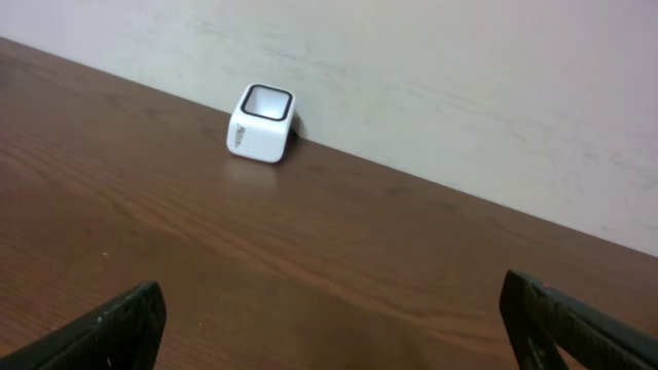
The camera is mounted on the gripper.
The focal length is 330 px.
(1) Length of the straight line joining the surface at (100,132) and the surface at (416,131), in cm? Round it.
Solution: 49
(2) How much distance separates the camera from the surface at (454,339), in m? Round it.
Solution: 0.31
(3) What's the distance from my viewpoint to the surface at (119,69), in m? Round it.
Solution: 0.68
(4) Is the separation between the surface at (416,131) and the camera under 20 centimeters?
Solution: No
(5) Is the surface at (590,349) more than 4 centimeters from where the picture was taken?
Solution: Yes
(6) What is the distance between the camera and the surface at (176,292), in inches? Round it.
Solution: 11
